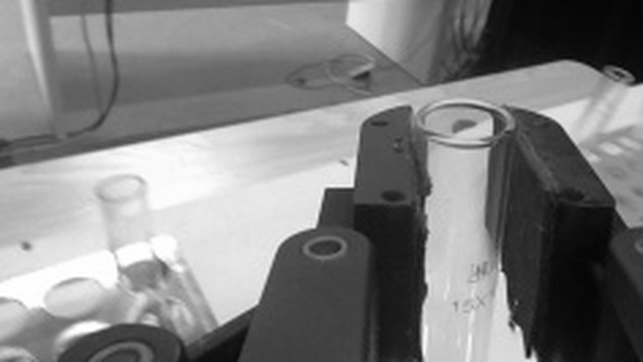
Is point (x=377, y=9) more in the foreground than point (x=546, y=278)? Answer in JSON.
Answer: {"result": false}
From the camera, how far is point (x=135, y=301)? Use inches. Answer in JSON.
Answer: {"result_in": 8.5}
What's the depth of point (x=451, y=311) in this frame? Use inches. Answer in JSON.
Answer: {"result_in": 3.8}
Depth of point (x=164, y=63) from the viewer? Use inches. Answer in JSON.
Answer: {"result_in": 78.0}
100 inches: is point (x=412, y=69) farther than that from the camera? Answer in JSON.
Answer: {"result": false}
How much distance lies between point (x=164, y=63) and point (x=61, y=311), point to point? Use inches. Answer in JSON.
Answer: {"result_in": 73.6}
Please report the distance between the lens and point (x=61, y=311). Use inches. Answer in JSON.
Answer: {"result_in": 8.3}
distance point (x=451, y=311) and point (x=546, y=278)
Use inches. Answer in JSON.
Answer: {"result_in": 0.9}
